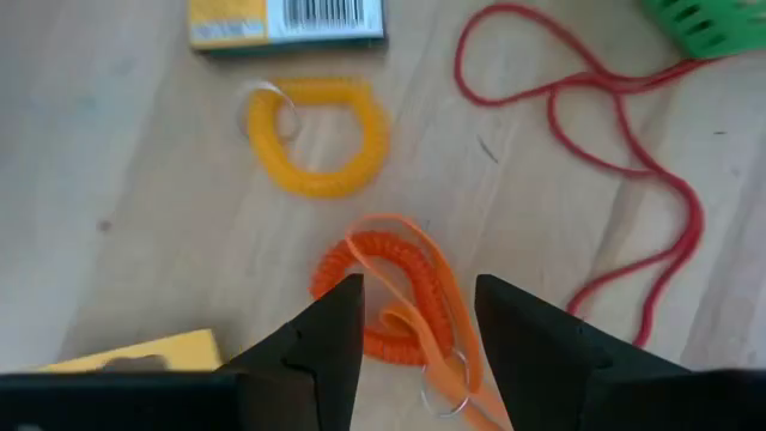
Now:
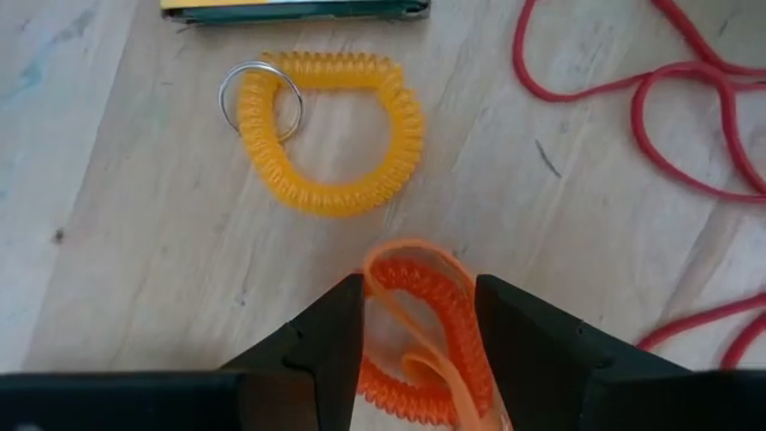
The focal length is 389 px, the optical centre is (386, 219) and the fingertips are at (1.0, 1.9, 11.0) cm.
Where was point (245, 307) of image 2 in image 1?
[253, 278]
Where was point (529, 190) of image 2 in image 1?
[475, 174]
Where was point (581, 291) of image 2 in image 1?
[524, 254]
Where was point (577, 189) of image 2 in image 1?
[513, 172]
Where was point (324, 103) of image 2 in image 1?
[313, 114]
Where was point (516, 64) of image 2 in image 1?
[458, 79]
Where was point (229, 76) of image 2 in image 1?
[241, 96]
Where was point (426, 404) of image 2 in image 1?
[400, 349]
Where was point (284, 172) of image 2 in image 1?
[282, 166]
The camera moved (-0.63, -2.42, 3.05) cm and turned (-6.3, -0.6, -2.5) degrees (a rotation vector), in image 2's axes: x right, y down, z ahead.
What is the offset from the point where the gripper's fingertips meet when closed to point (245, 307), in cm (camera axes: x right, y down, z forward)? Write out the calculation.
In image 1: (253, 278)
Lens distortion: small
Without the rotation = (253, 278) rotated by (6.3, 0.6, 2.5) degrees = (257, 229)
Disparity in y = 229 − 307 = -78 px
Pixels from centre = 229 − 219 = 10 px
Depth = (focal length × move down − pixels from centre × move ahead) / disparity = (389 × (-2.42) − 10 × 3.05) / (-78) = (-941.38 − 30.5) / (-78) = -971.88 / (-78) = 12.5 cm
Right of the camera = (x − centre x) × depth / focal length = (245 − 386) × 12.5 / 389 = -4.5 cm
Down from the camera = (y − centre y) × depth / focal length = (307 − 219) × 12.5 / 389 = 2.8 cm
Offset = (right, down, depth) − fingertips = (-4.5, 2.8, 12.5) − (1.0, 1.9, 11.0) = (-5.5, 0.9, 1.5) cm
Between the fingers? no
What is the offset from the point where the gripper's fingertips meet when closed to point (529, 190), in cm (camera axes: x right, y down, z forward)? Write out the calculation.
In image 1: (475, 174)
Lens distortion: small
Without the rotation = (475, 174) rotated by (6.3, 0.6, 2.5) degrees = (484, 134)
Disparity in y = 134 − 190 = -56 px
Pixels from centre = 134 − 219 = -85 px
Depth = (focal length × move down − pixels from centre × move ahead) / disparity = (389 × (-2.42) − (-85) × 3.05) / (-56) = (-941.38 − (-259.25)) / (-56) = -682.13 / (-56) = 12.2 cm
Right of the camera = (x − centre x) × depth / focal length = (529 − 386) × 12.2 / 389 = 4.5 cm
Down from the camera = (y − centre y) × depth / focal length = (190 − 219) × 12.2 / 389 = -0.9 cm
Offset = (right, down, depth) − fingertips = (4.5, -0.9, 12.2) − (1.0, 1.9, 11.0) = (3.5, -2.8, 1.2) cm
Between the fingers? no
